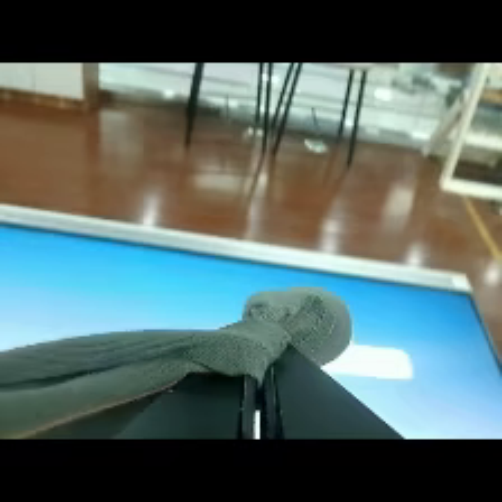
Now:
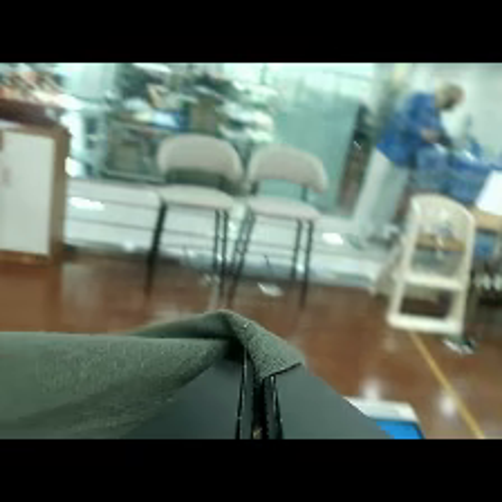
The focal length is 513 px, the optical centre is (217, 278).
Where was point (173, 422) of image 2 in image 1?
on the gripper
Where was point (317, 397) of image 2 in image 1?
on the gripper
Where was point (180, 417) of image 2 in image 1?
on the gripper
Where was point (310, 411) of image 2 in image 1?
on the gripper
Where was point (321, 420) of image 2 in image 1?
on the gripper
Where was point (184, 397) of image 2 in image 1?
on the gripper
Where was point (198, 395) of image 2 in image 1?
on the gripper
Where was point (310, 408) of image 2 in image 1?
on the gripper
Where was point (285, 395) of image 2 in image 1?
on the gripper
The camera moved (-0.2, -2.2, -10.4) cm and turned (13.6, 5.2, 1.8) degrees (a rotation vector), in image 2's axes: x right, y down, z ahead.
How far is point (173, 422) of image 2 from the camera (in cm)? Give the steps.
Match in image 1: it moves with the camera, so can't triangulate
Depth by eye ≈ 10.6 cm
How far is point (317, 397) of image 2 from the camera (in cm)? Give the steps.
Match in image 1: it moves with the camera, so can't triangulate
Depth by eye ≈ 11.8 cm
